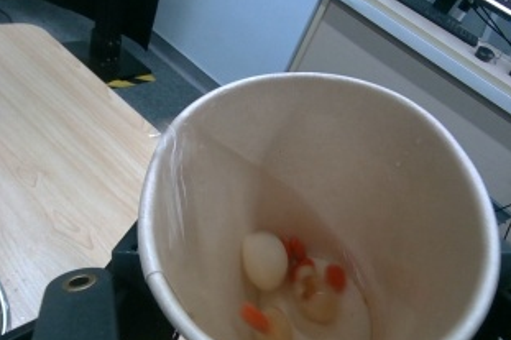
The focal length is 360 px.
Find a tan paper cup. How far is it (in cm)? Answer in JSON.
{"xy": [308, 156], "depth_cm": 12.1}
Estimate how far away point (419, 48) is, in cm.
116.3
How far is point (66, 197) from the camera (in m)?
0.39
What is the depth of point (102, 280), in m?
0.07
